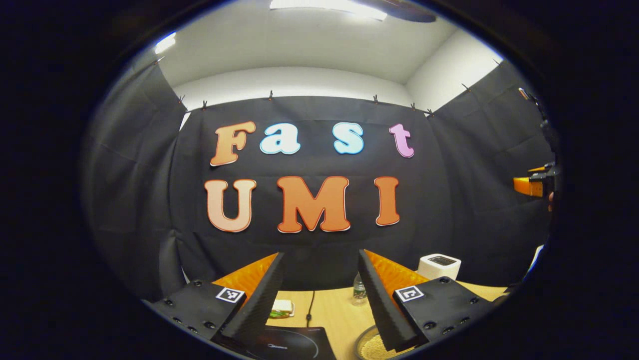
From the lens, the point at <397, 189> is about 75 centimetres away.
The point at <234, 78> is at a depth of 124 centimetres.
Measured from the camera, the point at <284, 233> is 69 centimetres away.
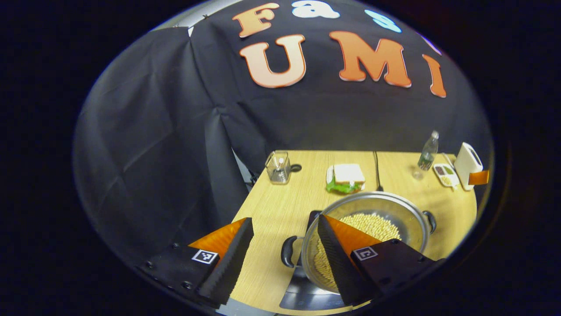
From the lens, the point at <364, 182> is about 46 centimetres away.
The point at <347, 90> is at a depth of 46 centimetres.
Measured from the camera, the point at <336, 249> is 7 centimetres away.
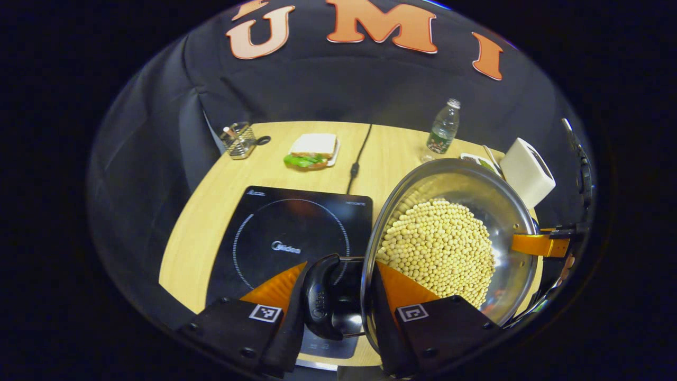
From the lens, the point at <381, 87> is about 44 centimetres away.
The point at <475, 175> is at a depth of 17 centimetres.
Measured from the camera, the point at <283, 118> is 64 centimetres away.
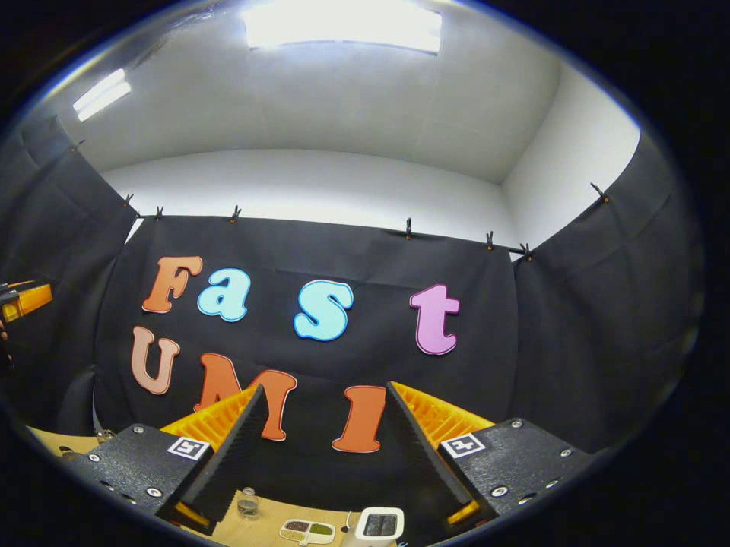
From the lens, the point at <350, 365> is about 70 centimetres away.
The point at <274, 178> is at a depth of 169 centimetres.
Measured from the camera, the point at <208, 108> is 121 centimetres away.
